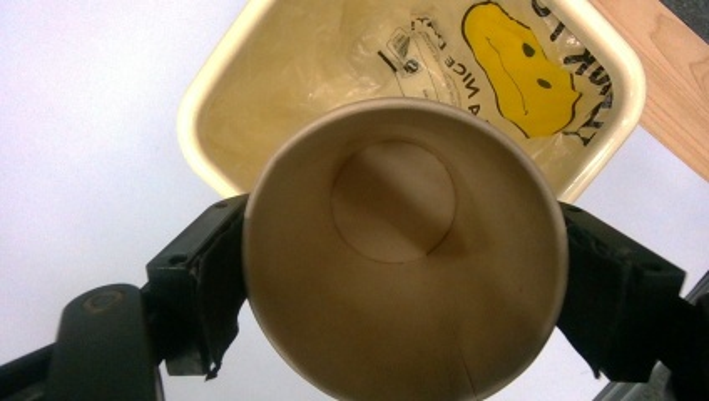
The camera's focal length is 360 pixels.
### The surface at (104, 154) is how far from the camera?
It's 29.4 cm away.

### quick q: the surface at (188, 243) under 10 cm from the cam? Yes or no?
yes

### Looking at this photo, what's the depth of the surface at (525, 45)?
I'd say 18.8 cm.

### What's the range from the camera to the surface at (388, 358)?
The surface at (388, 358) sits about 9.5 cm away.

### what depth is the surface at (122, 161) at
About 29.5 cm from the camera.

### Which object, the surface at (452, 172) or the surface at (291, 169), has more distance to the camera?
the surface at (452, 172)

